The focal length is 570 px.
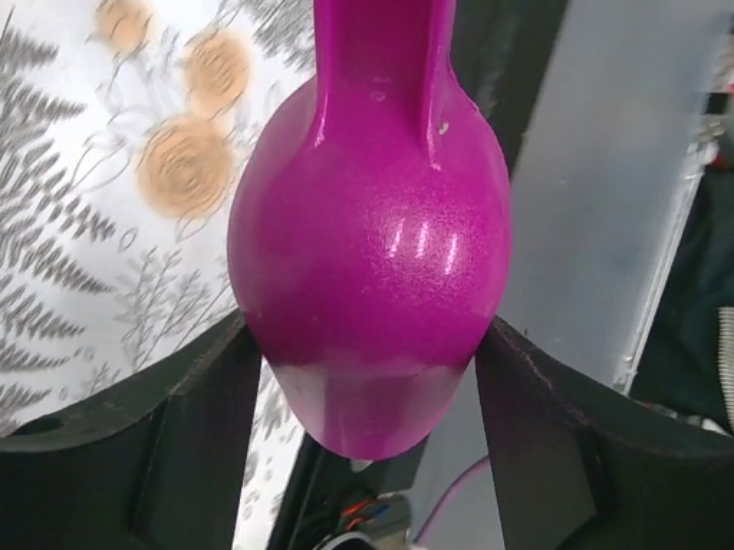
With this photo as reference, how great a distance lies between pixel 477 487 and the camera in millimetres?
488

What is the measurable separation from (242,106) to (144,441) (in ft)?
0.617

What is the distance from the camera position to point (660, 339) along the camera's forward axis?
829 millimetres

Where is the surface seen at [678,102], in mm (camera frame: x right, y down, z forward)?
(344, -190, 607)

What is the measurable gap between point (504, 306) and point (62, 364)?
31.8 cm

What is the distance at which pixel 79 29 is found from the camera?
18.5 centimetres

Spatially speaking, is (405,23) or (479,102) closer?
(405,23)

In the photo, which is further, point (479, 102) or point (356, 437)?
point (479, 102)

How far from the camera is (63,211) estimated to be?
0.647ft

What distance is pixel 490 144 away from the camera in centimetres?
10.4

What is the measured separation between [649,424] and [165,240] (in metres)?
0.195

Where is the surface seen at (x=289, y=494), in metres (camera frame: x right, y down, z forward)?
(-0.043, 0.123, 0.320)

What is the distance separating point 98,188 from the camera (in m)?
0.203

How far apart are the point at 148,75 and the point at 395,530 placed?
1.122 ft

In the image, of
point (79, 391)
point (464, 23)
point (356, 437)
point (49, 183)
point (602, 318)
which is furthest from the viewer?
point (602, 318)

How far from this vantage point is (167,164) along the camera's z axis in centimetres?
21.9

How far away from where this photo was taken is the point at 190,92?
0.218 m

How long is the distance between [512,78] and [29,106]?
28.9 centimetres

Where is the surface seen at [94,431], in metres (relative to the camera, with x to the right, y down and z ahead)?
(-0.035, 0.020, 0.072)

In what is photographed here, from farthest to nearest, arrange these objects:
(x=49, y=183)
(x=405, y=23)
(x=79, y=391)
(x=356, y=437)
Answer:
1. (x=79, y=391)
2. (x=49, y=183)
3. (x=356, y=437)
4. (x=405, y=23)

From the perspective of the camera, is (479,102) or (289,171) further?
(479,102)

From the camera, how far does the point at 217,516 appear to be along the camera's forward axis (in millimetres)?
108
